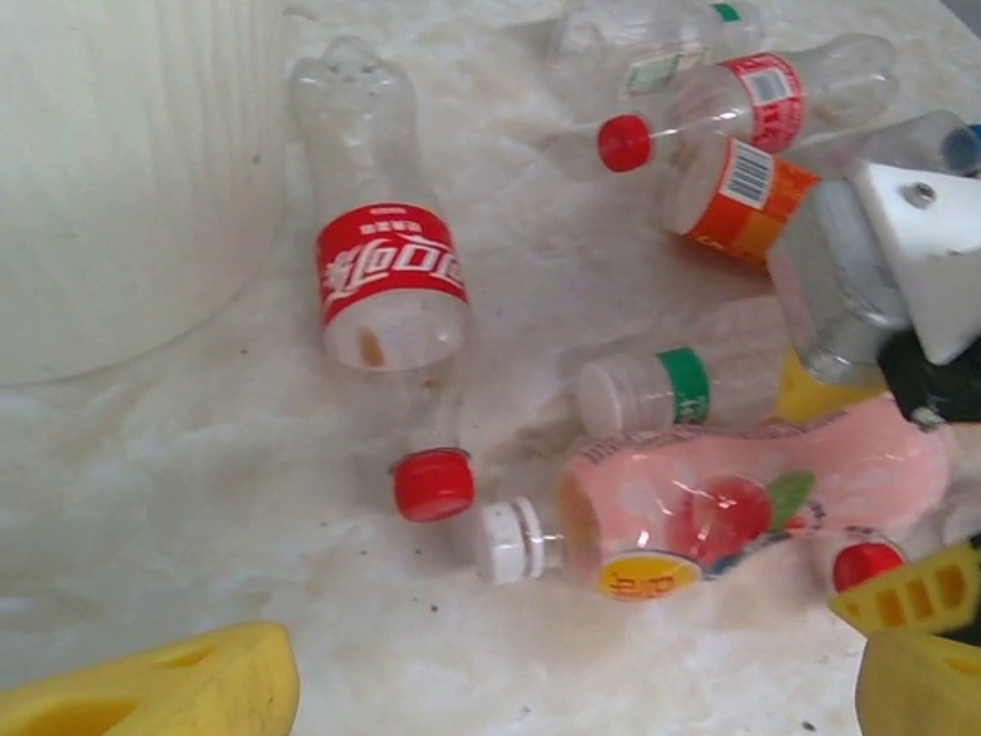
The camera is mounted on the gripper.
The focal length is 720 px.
To put the pink bottle at column 647, row 514 dead centre, is aiming the camera a bit more to the left the correct fix?
no
From the camera's own point of view, is the pink bottle at column 647, row 514 toward its left or right?
right
Which way would you flick the cap at column 432, row 477, left or right from the camera's view, to widen its gap to the white-capped bottle at column 623, row 42?
left
A tool is carried from the white-capped bottle at column 623, row 42 straight over to the cap at column 432, row 477. Does it head right or left in the picture?
left
Does `assert z(the pink bottle at column 647, row 514) >= z(the white-capped bottle at column 623, row 42)` pass, with z the distance along the camera's optical axis?
no
Towing the white-capped bottle at column 623, row 42 and the pink bottle at column 647, row 514 away from the lens together, is the pink bottle at column 647, row 514 the trailing one?
yes
